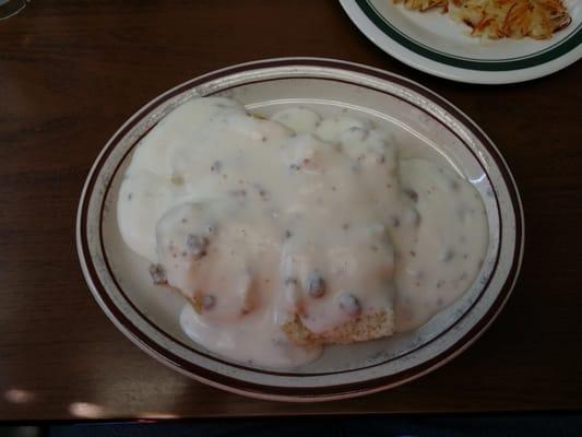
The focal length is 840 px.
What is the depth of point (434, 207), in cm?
56.8
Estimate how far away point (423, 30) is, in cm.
68.9
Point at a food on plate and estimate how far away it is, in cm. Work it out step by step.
Pixel: (297, 228)
Opposite edges: (120, 199), (480, 261)
Size in pixels = sqrt((480 - 120)^2 + (261 - 199)^2) = 365 px
Actual size: about 23.8 cm
Depth = focal length * actual size / size in pixels = 840 * 23.8 / 365 = 54.8 cm
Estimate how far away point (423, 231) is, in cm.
55.8
